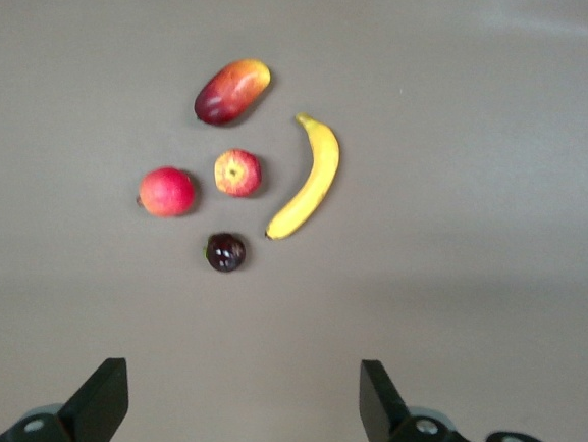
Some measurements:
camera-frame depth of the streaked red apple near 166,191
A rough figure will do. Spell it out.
Fifty-six centimetres.
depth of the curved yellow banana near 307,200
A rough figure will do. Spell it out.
Fifty-seven centimetres.
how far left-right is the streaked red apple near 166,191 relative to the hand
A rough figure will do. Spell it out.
Fourteen centimetres to the left.
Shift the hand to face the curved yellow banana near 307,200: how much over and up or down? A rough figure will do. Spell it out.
Seven centimetres to the right / seven centimetres up.
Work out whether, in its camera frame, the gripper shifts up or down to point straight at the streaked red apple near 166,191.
Up.
